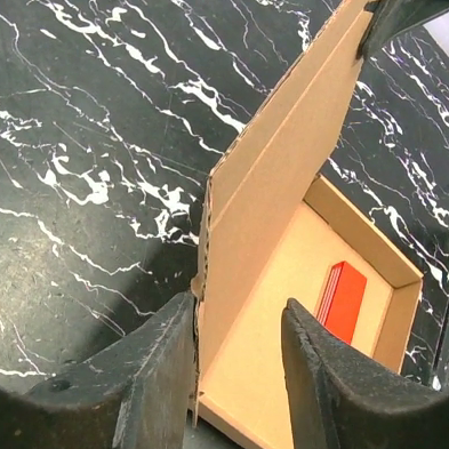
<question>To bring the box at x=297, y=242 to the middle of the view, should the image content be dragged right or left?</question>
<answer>left</answer>
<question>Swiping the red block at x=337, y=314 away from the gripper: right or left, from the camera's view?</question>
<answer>right</answer>
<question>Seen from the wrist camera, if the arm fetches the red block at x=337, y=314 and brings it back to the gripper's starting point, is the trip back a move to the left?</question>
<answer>yes</answer>
